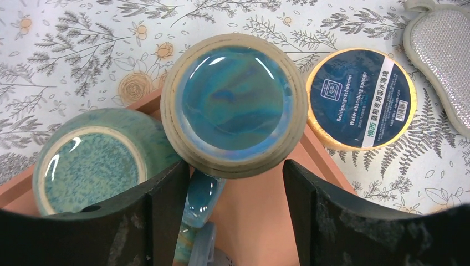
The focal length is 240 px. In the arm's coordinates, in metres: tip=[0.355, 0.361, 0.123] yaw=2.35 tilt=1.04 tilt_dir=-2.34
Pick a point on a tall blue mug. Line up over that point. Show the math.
Tall blue mug: pixel (235, 106)
Going straight down, the gripper lands at: (236, 165)
Error right in the picture ≈ 0.002 m
Error up in the picture ≈ 0.032 m
Picture right, in the arm's axes = (cos(yaw), sin(yaw)) = (cos(2.35), sin(2.35)) = (-0.703, 0.711)
Picture up, in the arm's axes = (-sin(yaw), cos(yaw)) = (-0.711, -0.703)
Move = error right * picture right + error up * picture up = 0.002 * (-0.703, 0.711) + 0.032 * (-0.711, -0.703) = (-0.024, -0.021) m
New position = tip + move = (0.355, 0.361) + (-0.024, -0.021) = (0.331, 0.340) m
Distance to move = sqrt((-0.024)^2 + (-0.021)^2) = 0.032 m
Lined up already (within 0.02 m)? 0.032 >= 0.02, so no
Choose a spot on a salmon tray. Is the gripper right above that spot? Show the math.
Salmon tray: pixel (266, 222)
Going straight down, the gripper lands at: (236, 165)
Error right in the picture ≈ 0.024 m
Error up in the picture ≈ -0.052 m
Picture right, in the arm's axes = (cos(yaw), sin(yaw)) = (cos(2.35), sin(2.35)) = (-0.703, 0.711)
Picture up, in the arm's axes = (-sin(yaw), cos(yaw)) = (-0.711, -0.703)
Move = error right * picture right + error up * picture up = 0.024 * (-0.703, 0.711) + (-0.052) * (-0.711, -0.703) = (0.020, 0.054) m
New position = tip + move = (0.355, 0.361) + (0.020, 0.054) = (0.375, 0.415) m
Distance to move = sqrt(0.020^2 + 0.054^2) = 0.058 m
Lined up (within 0.02 m)? 0.058 >= 0.02, so no
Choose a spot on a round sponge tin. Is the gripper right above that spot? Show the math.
Round sponge tin: pixel (361, 100)
Going straight down, the gripper lands at: (236, 165)
Error right in the picture ≈ 0.115 m
Error up in the picture ≈ 0.064 m
Picture right, in the arm's axes = (cos(yaw), sin(yaw)) = (cos(2.35), sin(2.35)) = (-0.703, 0.711)
Picture up, in the arm's axes = (-sin(yaw), cos(yaw)) = (-0.711, -0.703)
Move = error right * picture right + error up * picture up = 0.115 * (-0.703, 0.711) + 0.064 * (-0.711, -0.703) = (-0.126, 0.037) m
New position = tip + move = (0.355, 0.361) + (-0.126, 0.037) = (0.229, 0.398) m
Distance to move = sqrt((-0.126)^2 + 0.037^2) = 0.131 m
Lined up (within 0.02 m)? 0.131 >= 0.02, so no
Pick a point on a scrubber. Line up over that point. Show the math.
Scrubber: pixel (444, 61)
Going straight down, the gripper lands at: (236, 165)
Error right in the picture ≈ 0.215 m
Error up in the picture ≈ 0.110 m
Picture right, in the arm's axes = (cos(yaw), sin(yaw)) = (cos(2.35), sin(2.35)) = (-0.703, 0.711)
Picture up, in the arm's axes = (-sin(yaw), cos(yaw)) = (-0.711, -0.703)
Move = error right * picture right + error up * picture up = 0.215 * (-0.703, 0.711) + 0.110 * (-0.711, -0.703) = (-0.229, 0.076) m
New position = tip + move = (0.355, 0.361) + (-0.229, 0.076) = (0.126, 0.437) m
Distance to move = sqrt((-0.229)^2 + 0.076^2) = 0.241 m
Lined up already (within 0.02 m)? 0.241 >= 0.02, so no
